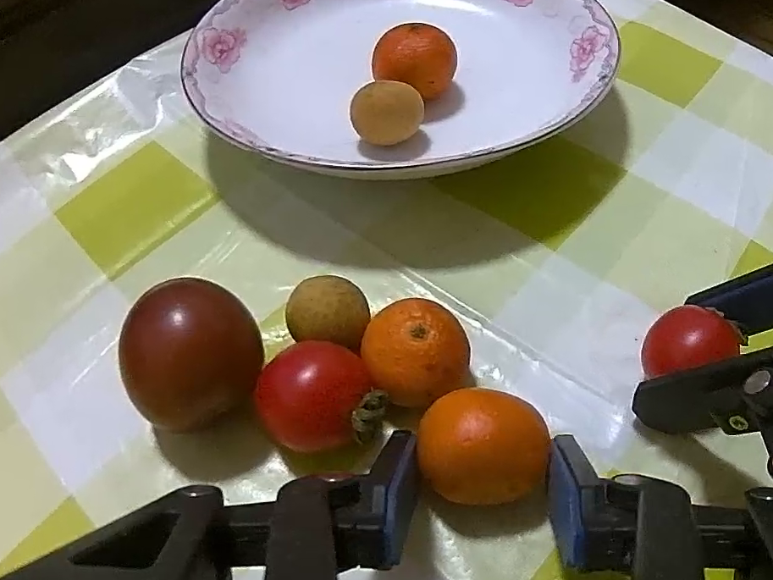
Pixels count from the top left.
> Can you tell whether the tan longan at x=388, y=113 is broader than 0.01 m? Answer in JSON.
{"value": true}
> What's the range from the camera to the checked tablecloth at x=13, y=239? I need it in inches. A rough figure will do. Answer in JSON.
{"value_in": 8}
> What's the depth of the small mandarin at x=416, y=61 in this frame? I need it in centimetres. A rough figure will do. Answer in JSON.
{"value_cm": 23}
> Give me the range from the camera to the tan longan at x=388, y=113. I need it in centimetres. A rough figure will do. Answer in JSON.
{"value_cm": 22}
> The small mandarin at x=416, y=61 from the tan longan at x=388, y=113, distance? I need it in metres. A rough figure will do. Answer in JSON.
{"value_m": 0.03}
